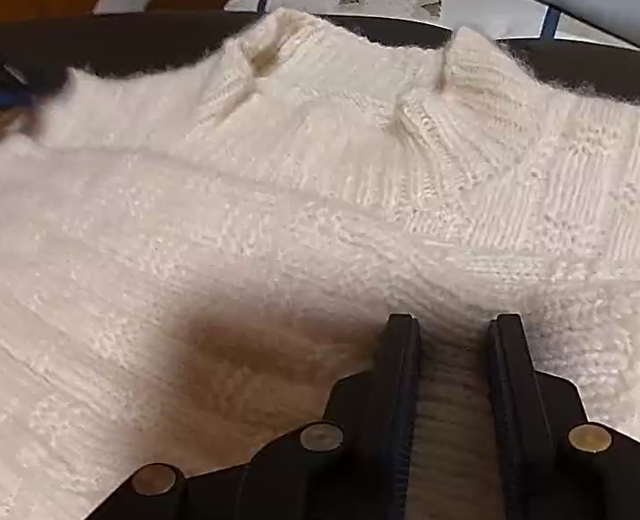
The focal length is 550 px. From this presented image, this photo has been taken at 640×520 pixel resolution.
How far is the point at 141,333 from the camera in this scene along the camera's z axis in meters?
0.133

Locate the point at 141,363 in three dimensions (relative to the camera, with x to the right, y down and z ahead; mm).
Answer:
(-44, 25, 128)

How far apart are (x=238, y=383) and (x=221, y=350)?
1.0 cm

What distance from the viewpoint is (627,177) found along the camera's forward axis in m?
0.140

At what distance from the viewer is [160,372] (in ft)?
0.411

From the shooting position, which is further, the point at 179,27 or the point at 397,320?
the point at 179,27

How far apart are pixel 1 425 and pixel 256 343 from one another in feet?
0.251

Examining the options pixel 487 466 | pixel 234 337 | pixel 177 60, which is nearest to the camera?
pixel 487 466

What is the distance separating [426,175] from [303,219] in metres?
0.040

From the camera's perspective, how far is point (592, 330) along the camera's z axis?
107 millimetres

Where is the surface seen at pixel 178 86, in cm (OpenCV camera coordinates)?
(-6.6, -7.5, 23.3)

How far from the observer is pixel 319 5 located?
53.7 cm

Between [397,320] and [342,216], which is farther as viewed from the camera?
[342,216]

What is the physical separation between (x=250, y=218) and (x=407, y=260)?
0.046 m

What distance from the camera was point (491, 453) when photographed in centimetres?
9.9

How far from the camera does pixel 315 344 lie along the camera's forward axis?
0.403 feet

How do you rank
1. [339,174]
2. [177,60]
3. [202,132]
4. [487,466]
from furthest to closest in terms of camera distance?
1. [177,60]
2. [202,132]
3. [339,174]
4. [487,466]

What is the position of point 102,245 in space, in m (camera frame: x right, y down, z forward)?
(-0.065, -0.003, 0.155)

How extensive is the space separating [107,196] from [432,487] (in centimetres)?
13.1

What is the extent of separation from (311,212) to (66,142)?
0.154m

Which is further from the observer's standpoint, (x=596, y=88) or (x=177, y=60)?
(x=177, y=60)

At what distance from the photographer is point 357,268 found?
0.438ft

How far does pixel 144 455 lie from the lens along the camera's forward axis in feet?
0.368
